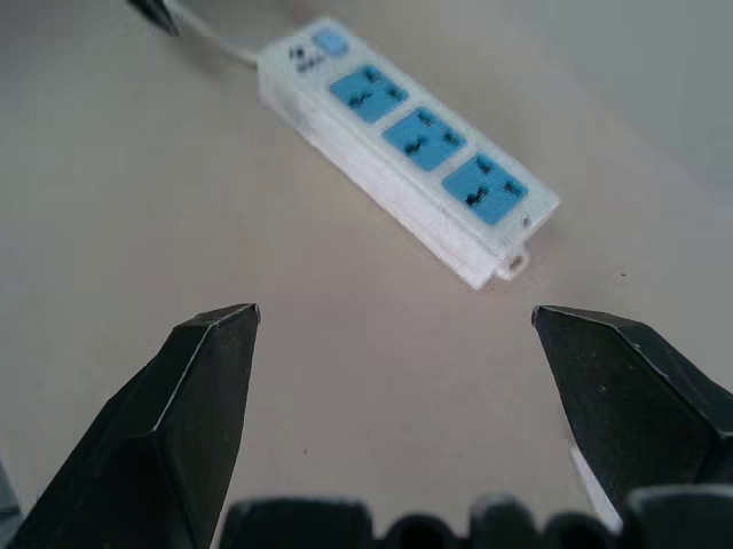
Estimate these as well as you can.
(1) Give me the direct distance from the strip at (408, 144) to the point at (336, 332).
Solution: About 100 mm.
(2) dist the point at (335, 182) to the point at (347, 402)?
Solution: About 121 mm.
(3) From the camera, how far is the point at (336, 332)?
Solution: About 217 mm.
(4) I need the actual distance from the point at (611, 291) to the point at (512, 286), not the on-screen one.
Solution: About 59 mm.
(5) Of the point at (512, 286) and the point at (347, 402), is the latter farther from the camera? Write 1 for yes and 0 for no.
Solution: 0
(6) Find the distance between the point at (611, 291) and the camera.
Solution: About 251 mm.
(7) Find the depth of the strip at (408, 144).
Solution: About 226 mm.
